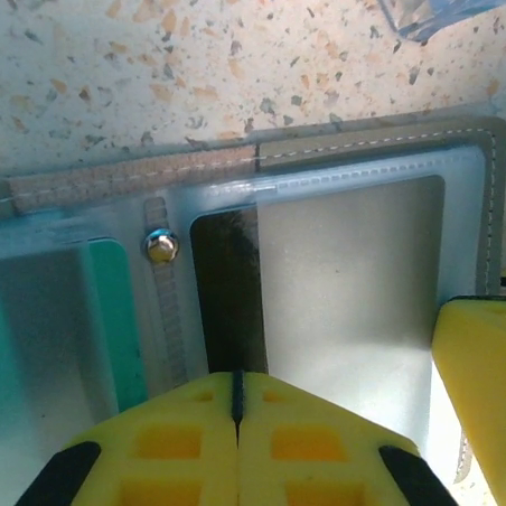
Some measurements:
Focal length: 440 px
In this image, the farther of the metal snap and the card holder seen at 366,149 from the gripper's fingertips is the card holder.
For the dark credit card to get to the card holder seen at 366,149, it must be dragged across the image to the right.
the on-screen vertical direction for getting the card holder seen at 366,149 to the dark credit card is down
